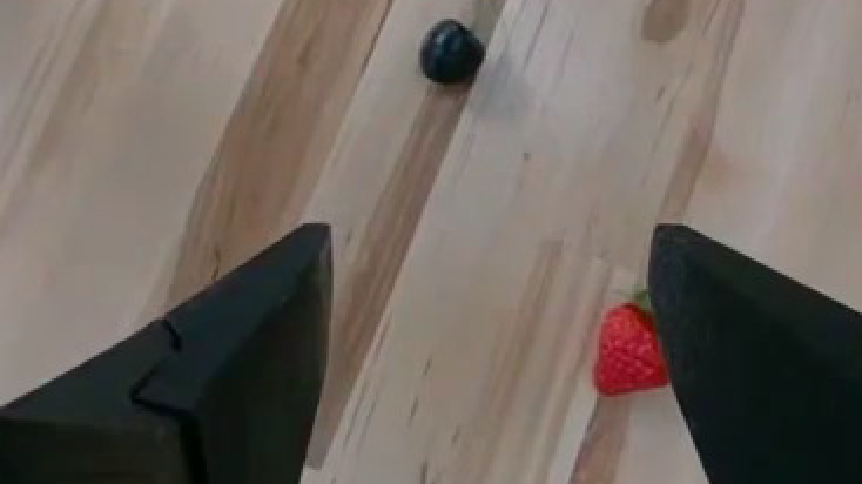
<question>Let me check the distance from the red strawberry at column 628, row 360 to the small dark berry at column 449, row 45. Answer in cm. A rough figure will do.</question>
<answer>~13cm</answer>
